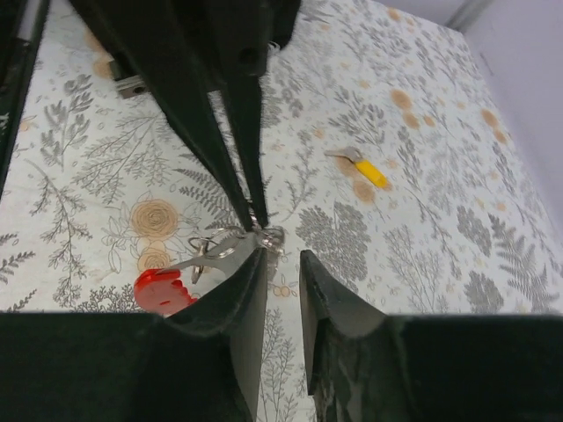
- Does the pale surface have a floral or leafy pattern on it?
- Yes
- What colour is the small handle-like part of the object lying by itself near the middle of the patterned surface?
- Yellow
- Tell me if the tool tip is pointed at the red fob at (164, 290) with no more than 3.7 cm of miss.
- no
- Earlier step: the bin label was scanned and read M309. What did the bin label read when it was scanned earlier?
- M309
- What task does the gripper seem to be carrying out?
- Picking up a small metal object
